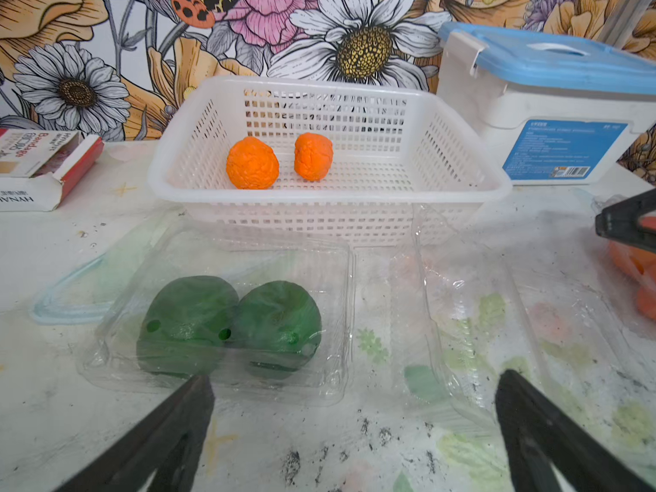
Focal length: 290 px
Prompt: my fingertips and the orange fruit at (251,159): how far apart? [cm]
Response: 32.5 cm

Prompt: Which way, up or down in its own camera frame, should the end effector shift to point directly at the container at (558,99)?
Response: up

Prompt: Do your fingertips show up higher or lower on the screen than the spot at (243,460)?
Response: higher

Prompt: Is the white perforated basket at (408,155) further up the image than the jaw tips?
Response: yes

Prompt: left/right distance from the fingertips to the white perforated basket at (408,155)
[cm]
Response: right 8.6 cm

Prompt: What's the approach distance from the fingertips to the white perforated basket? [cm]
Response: 43.1 cm

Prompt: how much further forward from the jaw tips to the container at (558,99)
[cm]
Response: 35.3 cm

